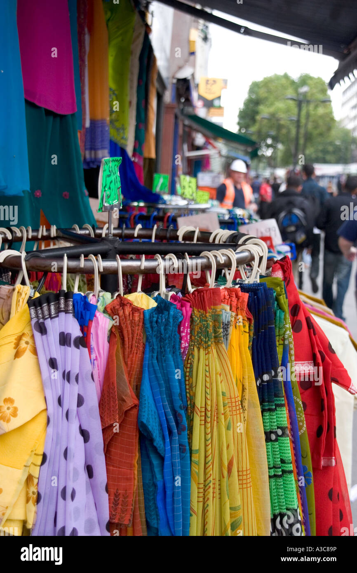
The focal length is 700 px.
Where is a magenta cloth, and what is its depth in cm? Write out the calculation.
Location: (183, 322)
Endpoints: (180, 297), (184, 359)
Apparent span = √((184 − 180)² + (359 − 297)²) = 62 px
Real span ≈ 12.6 cm
Depth = focal length × real span / apparent span = 700 × 12.6 / 62 = 142.3 cm
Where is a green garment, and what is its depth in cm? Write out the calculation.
Location: (301, 423)
Endpoints: (274, 277), (315, 533)
Apparent span = √((315 − 274)² + (533 − 277)²) = 259 px
Real span ≈ 56.4 cm
Depth = focal length × real span / apparent span = 700 × 56.4 / 259 = 152.4 cm
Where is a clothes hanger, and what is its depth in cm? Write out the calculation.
Location: (176, 267)
Endpoints: (167, 299), (172, 253)
Apparent span = √((172 − 167)² + (299 − 253)²) = 46 px
Real span ≈ 9.6 cm
Depth = focal length × real span / apparent span = 700 × 9.6 / 46 = 146.1 cm
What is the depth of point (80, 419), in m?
1.295
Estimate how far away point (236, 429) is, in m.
1.379
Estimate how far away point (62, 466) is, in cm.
126.3
